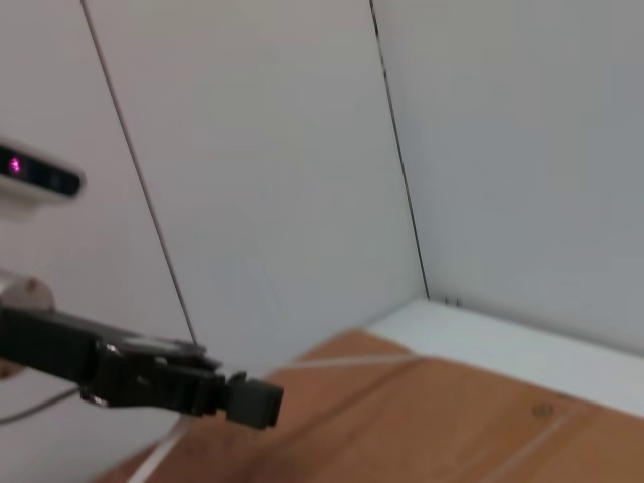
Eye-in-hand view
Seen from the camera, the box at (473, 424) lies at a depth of 26.7 in.
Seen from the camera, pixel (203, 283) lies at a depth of 32.3 in.
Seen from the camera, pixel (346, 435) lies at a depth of 28.0 in.
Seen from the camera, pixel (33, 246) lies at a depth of 27.2 in.
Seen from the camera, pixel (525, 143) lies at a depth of 31.7 in.
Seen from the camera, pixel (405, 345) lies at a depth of 35.2 in.
